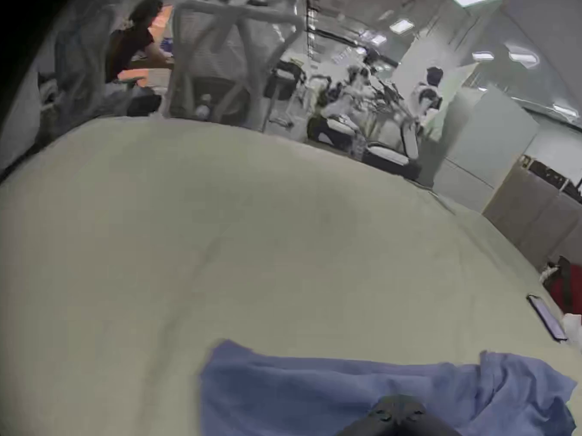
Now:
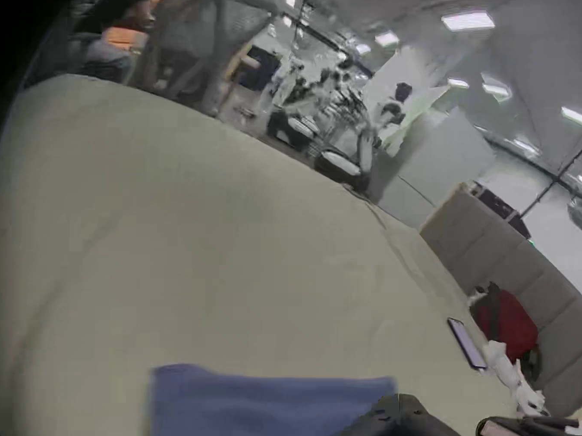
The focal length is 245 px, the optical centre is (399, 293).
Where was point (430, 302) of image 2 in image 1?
[509, 280]
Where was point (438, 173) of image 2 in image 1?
[486, 151]
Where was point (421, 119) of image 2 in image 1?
[458, 100]
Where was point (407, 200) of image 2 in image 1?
[460, 183]
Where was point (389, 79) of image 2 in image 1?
[414, 64]
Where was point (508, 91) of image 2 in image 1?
[535, 57]
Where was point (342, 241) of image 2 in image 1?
[424, 232]
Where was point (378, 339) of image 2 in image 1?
[478, 317]
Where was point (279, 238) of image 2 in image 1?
[375, 237]
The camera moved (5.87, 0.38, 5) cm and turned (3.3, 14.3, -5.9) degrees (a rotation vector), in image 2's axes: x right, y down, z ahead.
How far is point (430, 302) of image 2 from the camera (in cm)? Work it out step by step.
In image 1: (509, 280)
Lens distortion: too large to triangulate
Depth by eye ≈ 66.4 cm
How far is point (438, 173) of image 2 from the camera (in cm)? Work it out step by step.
In image 1: (486, 151)
Lens distortion: too large to triangulate
Depth by eye ≈ 301.0 cm
